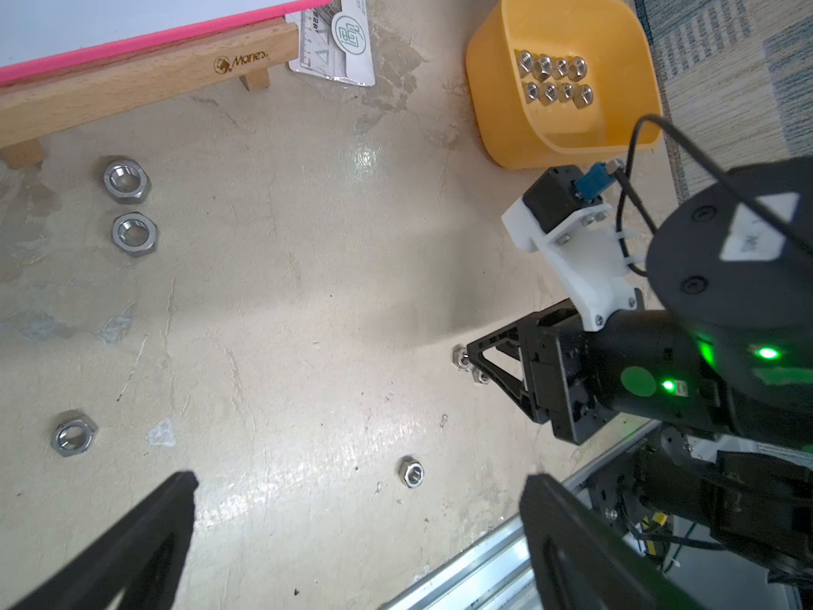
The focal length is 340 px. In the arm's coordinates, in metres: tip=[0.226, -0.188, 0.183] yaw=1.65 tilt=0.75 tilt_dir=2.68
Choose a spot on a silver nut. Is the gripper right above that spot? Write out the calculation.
Silver nut: pixel (124, 176)
Going straight down, the gripper lands at: (264, 406)
Offset right in the image ~ -0.095 m
Offset up in the image ~ 0.143 m
Image right, in the arm's axes = (cos(yaw), sin(yaw)) = (cos(1.65), sin(1.65)) = (-0.079, 0.997)
Image up, in the arm's axes = (-sin(yaw), cos(yaw)) = (-0.997, -0.079)
Move = offset right * image right + offset up * image up = -0.095 * (-0.079, 0.997) + 0.143 * (-0.997, -0.079) = (-0.135, -0.106) m
Goal = tip + move = (0.226, -0.188) + (-0.135, -0.106) = (0.091, -0.294) m
Length of the move = sqrt((-0.135)**2 + (-0.106)**2) = 0.172 m
Lined up (within 0.02 m)? 0.172 >= 0.02, so no
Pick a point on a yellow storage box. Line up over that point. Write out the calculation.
Yellow storage box: pixel (534, 134)
Going straight down, the gripper lands at: (264, 406)
Offset right in the image ~ 0.209 m
Offset up in the image ~ 0.212 m
Image right, in the arm's axes = (cos(yaw), sin(yaw)) = (cos(1.65), sin(1.65)) = (-0.079, 0.997)
Image up, in the arm's axes = (-sin(yaw), cos(yaw)) = (-0.997, -0.079)
Move = offset right * image right + offset up * image up = 0.209 * (-0.079, 0.997) + 0.212 * (-0.997, -0.079) = (-0.228, 0.192) m
Goal = tip + move = (0.226, -0.188) + (-0.228, 0.192) = (-0.002, 0.004) m
Length of the move = sqrt((-0.228)**2 + 0.192**2) = 0.298 m
Lined up before the move (within 0.02 m)? 0.298 >= 0.02, so no
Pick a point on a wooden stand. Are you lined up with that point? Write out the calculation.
Wooden stand: pixel (2, 117)
Going straight down, the gripper lands at: (264, 406)
Offset right in the image ~ -0.133 m
Offset up in the image ~ 0.137 m
Image right, in the arm's axes = (cos(yaw), sin(yaw)) = (cos(1.65), sin(1.65)) = (-0.079, 0.997)
Image up, in the arm's axes = (-sin(yaw), cos(yaw)) = (-0.997, -0.079)
Move = offset right * image right + offset up * image up = -0.133 * (-0.079, 0.997) + 0.137 * (-0.997, -0.079) = (-0.126, -0.143) m
Goal = tip + move = (0.226, -0.188) + (-0.126, -0.143) = (0.100, -0.331) m
Length of the move = sqrt((-0.126)**2 + (-0.143)**2) = 0.191 m
Lined up (within 0.02 m)? 0.191 >= 0.02, so no
